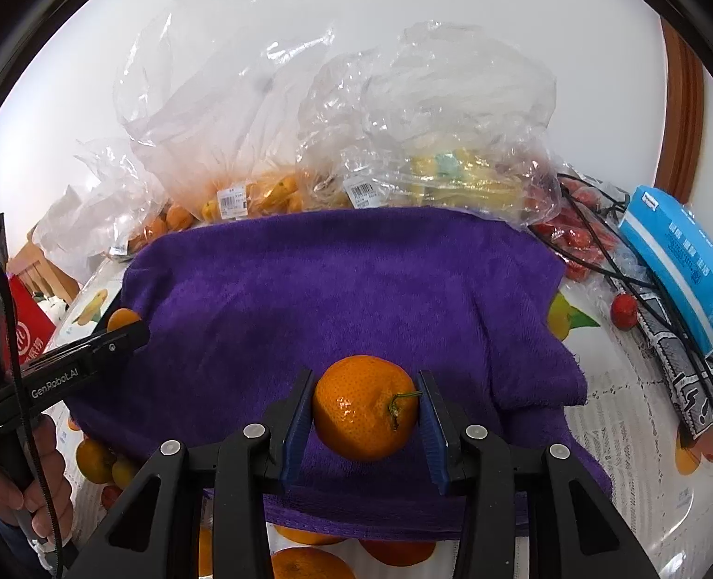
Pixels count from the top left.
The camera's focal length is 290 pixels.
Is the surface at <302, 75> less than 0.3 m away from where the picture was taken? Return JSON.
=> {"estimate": true}
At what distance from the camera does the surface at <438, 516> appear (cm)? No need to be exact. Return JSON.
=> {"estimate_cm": 7}
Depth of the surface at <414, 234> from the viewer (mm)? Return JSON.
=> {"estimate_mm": 221}
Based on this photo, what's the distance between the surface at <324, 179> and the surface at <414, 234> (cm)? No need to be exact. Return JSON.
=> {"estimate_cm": 10}
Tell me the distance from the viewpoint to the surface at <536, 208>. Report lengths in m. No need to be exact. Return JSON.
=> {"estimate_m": 0.17}
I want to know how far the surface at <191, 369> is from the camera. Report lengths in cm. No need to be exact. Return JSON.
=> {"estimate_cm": 17}
